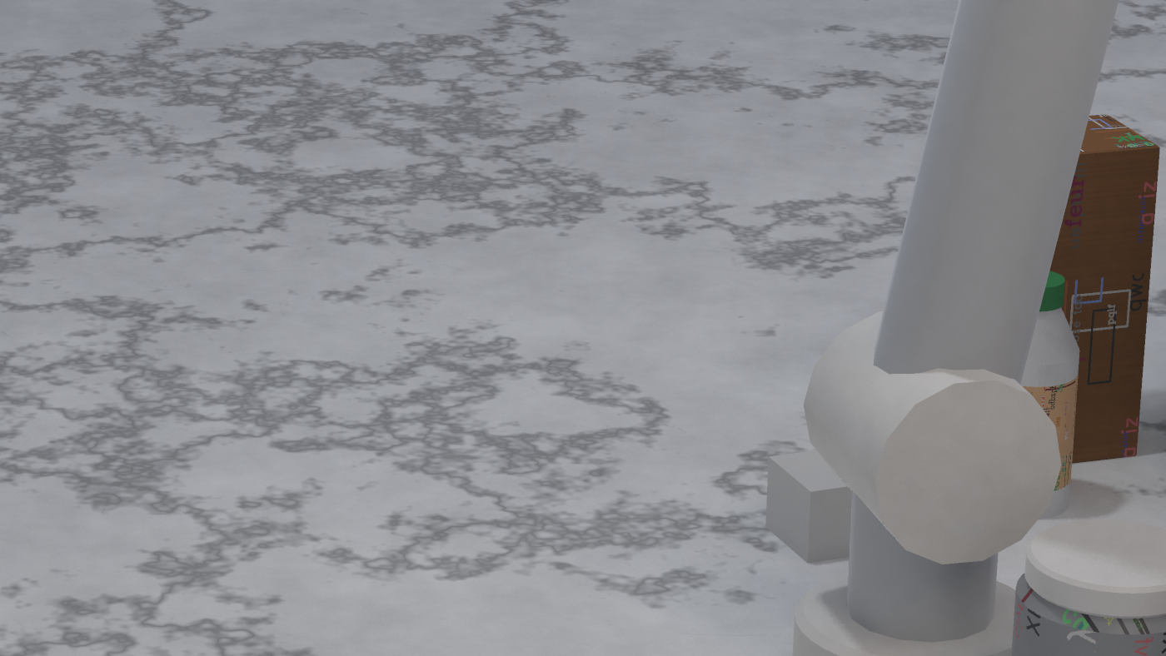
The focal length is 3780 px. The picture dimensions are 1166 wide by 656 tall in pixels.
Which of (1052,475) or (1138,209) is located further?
(1138,209)

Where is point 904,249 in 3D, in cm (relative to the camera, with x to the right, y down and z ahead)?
(14.6, -3.6, 171.8)

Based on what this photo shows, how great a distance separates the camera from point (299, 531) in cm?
194.6

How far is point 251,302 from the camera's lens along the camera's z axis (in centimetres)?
227.4

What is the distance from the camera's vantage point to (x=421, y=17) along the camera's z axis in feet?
9.482

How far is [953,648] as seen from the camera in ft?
5.724

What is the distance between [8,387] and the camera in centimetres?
213.2

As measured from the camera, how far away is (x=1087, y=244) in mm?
2013

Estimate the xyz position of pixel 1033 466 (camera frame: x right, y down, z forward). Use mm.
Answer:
(205, 63, 1717)

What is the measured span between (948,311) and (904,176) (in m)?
0.842

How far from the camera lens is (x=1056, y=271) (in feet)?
6.602

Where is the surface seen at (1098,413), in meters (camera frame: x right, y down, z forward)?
(0.280, 0.046, 2.051)

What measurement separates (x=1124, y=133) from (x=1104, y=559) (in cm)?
42.6

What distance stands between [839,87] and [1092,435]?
0.725 meters

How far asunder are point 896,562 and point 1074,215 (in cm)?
33.3

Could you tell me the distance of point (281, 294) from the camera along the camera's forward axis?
228.9 centimetres

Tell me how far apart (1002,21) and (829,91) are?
1.061m

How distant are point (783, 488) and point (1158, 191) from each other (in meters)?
0.668

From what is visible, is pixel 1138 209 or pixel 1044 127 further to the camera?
pixel 1138 209

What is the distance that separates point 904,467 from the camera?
1698 mm
